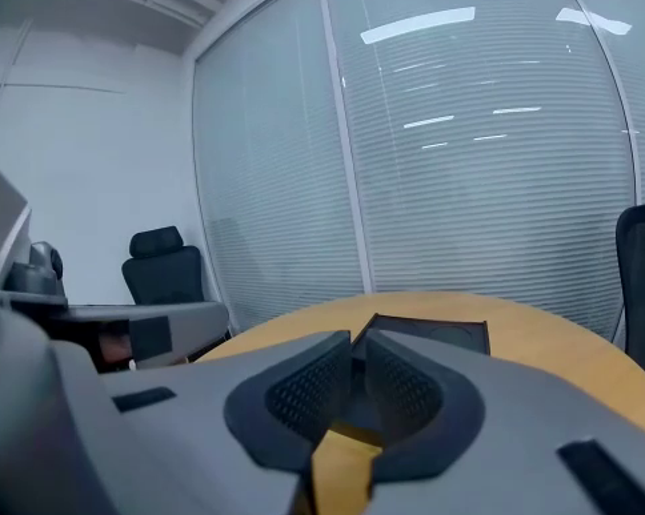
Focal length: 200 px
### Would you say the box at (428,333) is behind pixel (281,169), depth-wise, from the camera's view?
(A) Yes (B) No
B

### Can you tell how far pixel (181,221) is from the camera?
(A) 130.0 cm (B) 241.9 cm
A

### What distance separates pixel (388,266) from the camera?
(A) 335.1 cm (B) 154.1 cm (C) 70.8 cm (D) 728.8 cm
C

